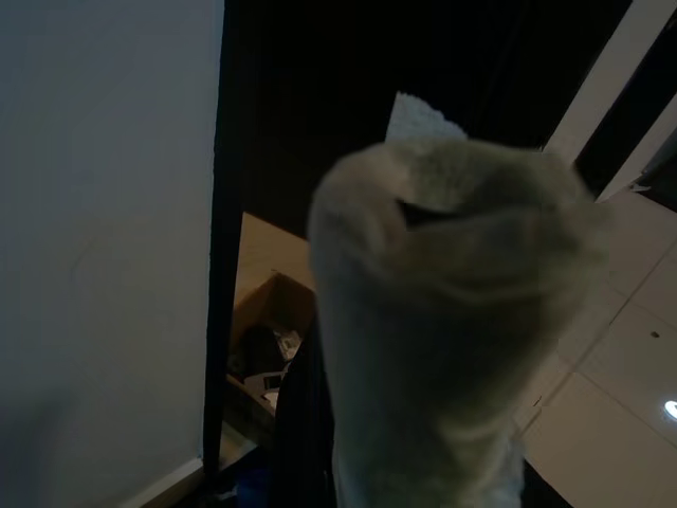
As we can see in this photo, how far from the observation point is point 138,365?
458mm

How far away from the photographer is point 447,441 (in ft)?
0.23

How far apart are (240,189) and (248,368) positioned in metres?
0.57

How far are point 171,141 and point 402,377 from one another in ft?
0.98

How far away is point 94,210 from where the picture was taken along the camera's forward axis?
0.32m

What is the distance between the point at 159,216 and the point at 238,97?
0.12 m

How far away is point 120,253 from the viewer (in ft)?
1.17

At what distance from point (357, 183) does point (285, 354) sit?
2.852 ft

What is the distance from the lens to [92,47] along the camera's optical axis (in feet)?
0.82

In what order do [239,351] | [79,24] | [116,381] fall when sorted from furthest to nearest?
[239,351] → [116,381] → [79,24]

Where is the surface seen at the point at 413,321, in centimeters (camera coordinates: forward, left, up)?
(8.5, -1.4, -1.4)

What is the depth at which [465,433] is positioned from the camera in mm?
71

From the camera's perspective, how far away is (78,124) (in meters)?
0.27

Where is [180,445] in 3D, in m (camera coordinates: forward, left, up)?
(0.638, 0.242, -0.293)

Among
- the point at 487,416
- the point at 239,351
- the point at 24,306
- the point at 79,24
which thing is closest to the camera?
the point at 487,416

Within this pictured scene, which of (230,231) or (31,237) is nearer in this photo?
(31,237)

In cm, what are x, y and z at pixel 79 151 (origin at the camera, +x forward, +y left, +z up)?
(28.2, 17.4, 6.5)

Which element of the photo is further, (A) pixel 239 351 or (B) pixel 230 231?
(A) pixel 239 351

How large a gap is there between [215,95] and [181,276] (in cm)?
18.2

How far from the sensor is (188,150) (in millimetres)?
336

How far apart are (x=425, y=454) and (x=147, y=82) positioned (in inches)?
11.61

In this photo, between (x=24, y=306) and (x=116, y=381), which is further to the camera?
(x=116, y=381)

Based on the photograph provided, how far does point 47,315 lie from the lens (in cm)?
34.6
